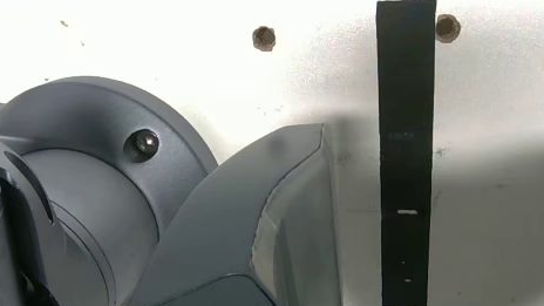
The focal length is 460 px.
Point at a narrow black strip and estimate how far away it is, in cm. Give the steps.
Pixel: (406, 145)
Edges: (380, 155), (432, 155)
Span in pixels = 432 - 380 = 52 px
Actual span ≈ 2.0 cm
Depth = focal length × actual span / span in pixels = 460 × 2.0 / 52 = 17.7 cm
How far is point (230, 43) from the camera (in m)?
0.167
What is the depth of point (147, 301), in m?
0.072
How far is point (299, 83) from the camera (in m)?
0.169
